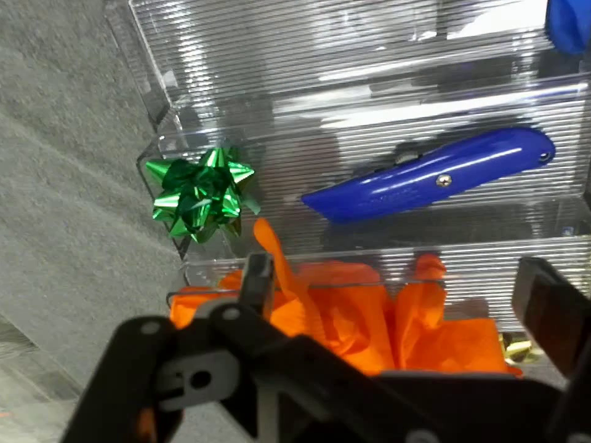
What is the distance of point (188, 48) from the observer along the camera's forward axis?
0.28 m

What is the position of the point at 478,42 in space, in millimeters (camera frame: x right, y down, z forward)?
(102, -100, 248)

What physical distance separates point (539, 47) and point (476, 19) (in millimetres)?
38

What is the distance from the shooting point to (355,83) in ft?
0.90

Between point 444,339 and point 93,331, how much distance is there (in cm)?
38.7

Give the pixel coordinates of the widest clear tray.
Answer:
(265, 49)

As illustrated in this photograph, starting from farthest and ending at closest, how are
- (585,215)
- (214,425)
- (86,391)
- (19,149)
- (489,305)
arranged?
1. (214,425)
2. (19,149)
3. (489,305)
4. (585,215)
5. (86,391)

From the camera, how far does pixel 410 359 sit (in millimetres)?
257

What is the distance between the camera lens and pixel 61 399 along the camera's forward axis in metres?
2.02

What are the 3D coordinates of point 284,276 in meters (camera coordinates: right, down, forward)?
(-0.005, 0.029, 0.234)

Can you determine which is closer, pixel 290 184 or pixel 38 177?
pixel 290 184

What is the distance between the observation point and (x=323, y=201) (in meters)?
0.27

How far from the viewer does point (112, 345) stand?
102 millimetres

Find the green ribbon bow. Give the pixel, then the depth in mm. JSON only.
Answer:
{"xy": [200, 200], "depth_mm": 271}

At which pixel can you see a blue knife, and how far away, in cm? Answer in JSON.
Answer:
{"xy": [431, 175], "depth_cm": 24.5}

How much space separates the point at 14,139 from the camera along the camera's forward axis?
356mm

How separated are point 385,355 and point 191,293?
4.77 inches

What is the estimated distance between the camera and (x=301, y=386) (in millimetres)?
83

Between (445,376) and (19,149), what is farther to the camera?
(19,149)

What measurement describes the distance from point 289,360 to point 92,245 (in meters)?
0.37

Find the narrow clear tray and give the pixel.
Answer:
(474,271)
